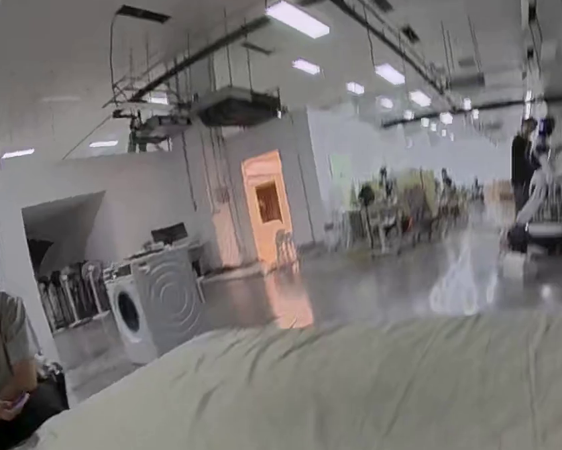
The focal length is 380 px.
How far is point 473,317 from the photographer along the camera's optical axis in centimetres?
98.2

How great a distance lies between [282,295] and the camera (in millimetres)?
4633

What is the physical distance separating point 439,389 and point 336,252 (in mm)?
6255

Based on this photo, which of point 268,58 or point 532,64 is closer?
point 532,64

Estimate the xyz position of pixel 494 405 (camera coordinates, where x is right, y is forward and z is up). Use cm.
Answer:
(36.1, 53.0, -31.0)

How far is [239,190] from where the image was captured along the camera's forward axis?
8.520 meters

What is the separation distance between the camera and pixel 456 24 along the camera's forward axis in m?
7.059

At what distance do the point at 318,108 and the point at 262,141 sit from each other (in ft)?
4.446

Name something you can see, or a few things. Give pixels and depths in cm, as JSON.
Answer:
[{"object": "green sheet", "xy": [398, 418], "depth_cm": 59.3}, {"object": "washing machine", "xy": [151, 311], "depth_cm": 286.4}]

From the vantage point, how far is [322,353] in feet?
3.340

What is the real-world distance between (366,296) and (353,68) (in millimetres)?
6051

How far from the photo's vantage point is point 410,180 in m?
6.955

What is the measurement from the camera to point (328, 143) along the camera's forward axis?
26.027ft

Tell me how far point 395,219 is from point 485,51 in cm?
426.3

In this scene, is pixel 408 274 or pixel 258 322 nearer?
pixel 258 322

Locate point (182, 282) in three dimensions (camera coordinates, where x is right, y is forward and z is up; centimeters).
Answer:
(-82.4, 313.5, -42.9)

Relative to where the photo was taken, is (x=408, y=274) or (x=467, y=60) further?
(x=467, y=60)

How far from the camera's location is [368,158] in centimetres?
797.2
